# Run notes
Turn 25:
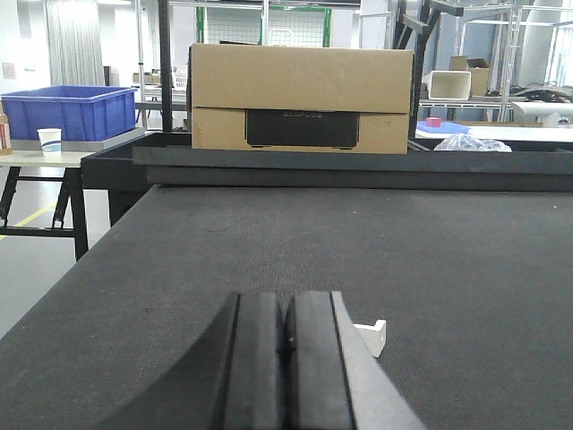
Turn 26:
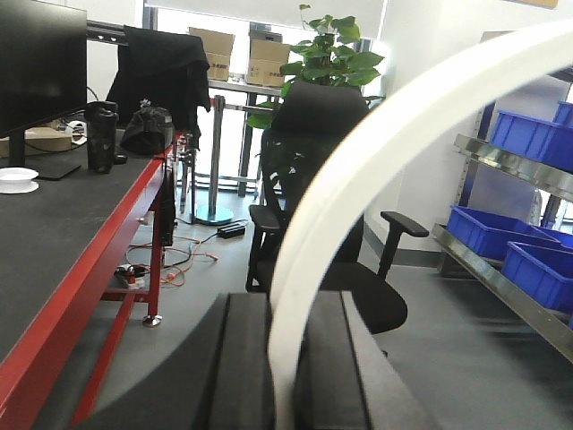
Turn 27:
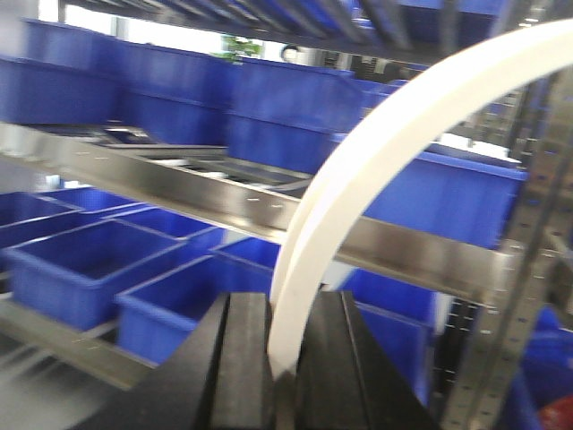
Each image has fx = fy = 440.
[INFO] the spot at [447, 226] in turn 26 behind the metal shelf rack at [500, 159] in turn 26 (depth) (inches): 17.4
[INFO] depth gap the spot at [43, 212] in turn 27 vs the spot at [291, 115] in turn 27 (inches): 33.6
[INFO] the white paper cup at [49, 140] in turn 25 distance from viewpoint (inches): 53.3
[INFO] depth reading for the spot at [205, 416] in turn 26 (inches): 2.7
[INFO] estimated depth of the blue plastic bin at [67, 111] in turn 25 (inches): 55.6
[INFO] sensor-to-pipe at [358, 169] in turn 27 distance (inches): 3.2
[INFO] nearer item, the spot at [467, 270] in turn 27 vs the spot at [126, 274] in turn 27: spot at [467, 270] in turn 27
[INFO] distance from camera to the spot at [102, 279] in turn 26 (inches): 34.7
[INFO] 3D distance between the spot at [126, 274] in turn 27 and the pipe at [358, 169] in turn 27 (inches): 58.9
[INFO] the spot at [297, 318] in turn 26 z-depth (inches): 3.4
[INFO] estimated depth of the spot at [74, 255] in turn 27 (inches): 67.6
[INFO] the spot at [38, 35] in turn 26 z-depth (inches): 46.7
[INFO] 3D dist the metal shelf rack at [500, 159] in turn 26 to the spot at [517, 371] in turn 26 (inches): 37.9
